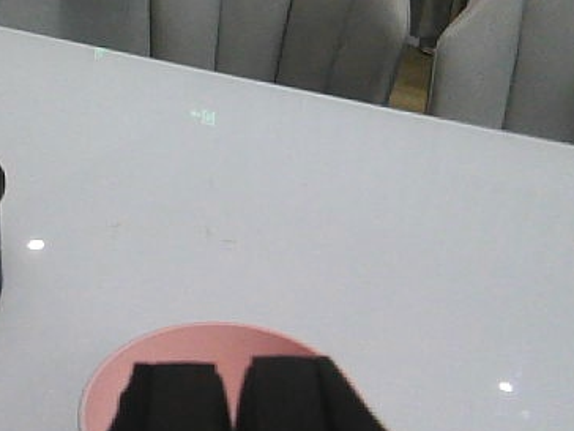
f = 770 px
Along the camera's viewing axis, how much farther is pixel (533, 8) than pixel (149, 247)? In m, please.
Answer:
0.68 m
For this image, determine the depth of pixel (450, 62). In m, please.
Answer:
1.25 m
which one is more distant pixel (562, 284) or pixel (480, 41)
Answer:
Pixel (480, 41)
Has pixel (363, 191) got more than 0.44 m of space between it and the camera? Reply YES or NO.
Answer:
YES
What's the camera's distance to pixel (369, 26)? In m, please.
Answer:
1.33 m
Tell me the distance between pixel (562, 284) and pixel (533, 8). In m, please.
Answer:
0.78 m
